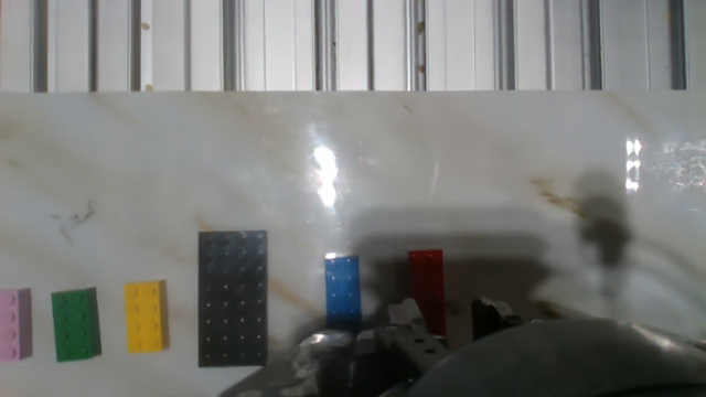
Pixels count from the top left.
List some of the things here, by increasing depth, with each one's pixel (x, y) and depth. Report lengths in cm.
- pink lego brick: [14, 304], 22.8 cm
- green lego brick: [76, 322], 23.0 cm
- yellow lego brick: [145, 302], 23.2 cm
- blue lego brick: [342, 274], 23.9 cm
- red lego brick: [426, 268], 24.1 cm

